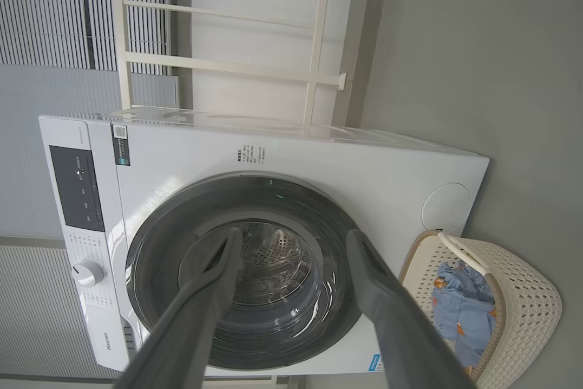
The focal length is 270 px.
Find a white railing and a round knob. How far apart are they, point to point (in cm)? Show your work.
White railing: at (309, 76), depth: about 104.2 cm
Round knob: at (88, 274), depth: about 48.9 cm
Gap in the image plane: about 76.3 cm
Depth gap = 104.2 - 48.9 = 55.3 cm
Total distance = sqrt(gap in the image plane^2 + depth gap^2) = sqrt(76.3^2 + 55.3^2) = 94.2 cm
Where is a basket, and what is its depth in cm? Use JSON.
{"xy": [526, 295], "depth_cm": 34.5}
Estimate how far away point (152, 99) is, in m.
1.074
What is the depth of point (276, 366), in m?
0.574
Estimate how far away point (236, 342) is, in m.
0.580
